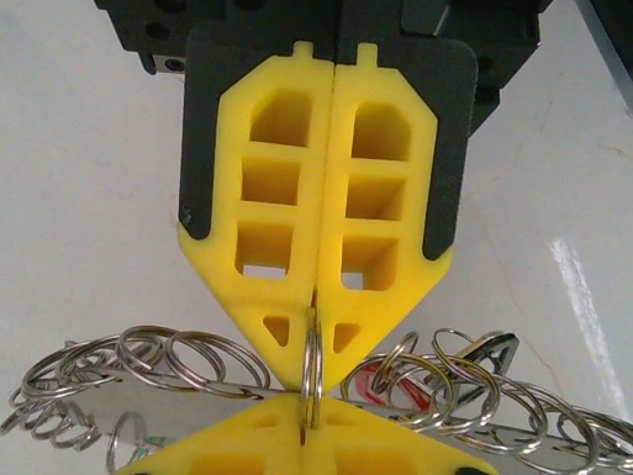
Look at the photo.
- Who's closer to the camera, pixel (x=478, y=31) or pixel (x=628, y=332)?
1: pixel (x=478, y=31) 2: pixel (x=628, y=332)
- 1
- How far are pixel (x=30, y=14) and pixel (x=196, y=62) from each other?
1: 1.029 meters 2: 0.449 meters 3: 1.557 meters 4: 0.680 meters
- 2
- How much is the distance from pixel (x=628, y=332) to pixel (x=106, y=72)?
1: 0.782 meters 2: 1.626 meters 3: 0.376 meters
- 3
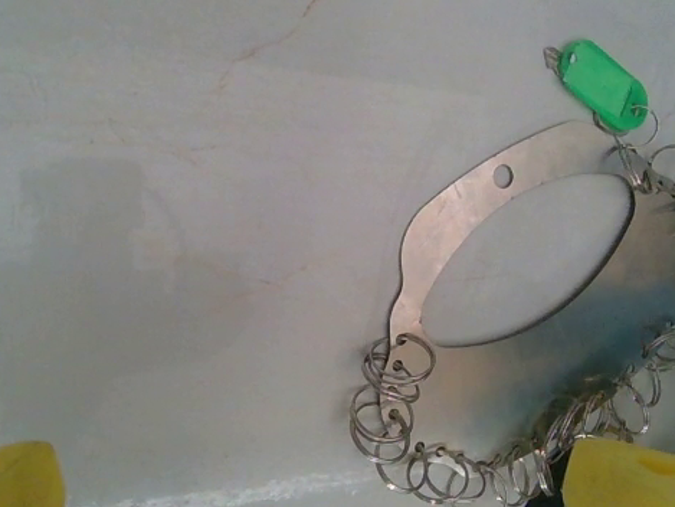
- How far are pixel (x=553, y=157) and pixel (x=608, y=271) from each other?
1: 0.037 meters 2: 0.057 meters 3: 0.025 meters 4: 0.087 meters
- 2
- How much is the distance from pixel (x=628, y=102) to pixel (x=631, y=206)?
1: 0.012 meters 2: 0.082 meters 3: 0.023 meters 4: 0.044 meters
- 4
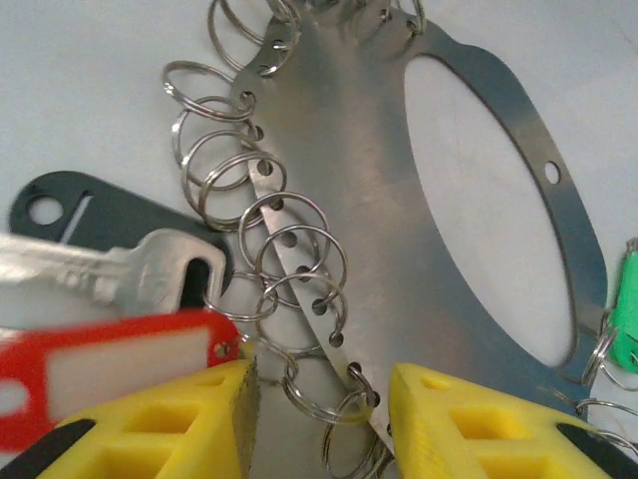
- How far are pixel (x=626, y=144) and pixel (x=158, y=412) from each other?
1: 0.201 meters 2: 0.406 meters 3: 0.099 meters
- 1
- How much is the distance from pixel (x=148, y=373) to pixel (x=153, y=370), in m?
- 0.001 meters
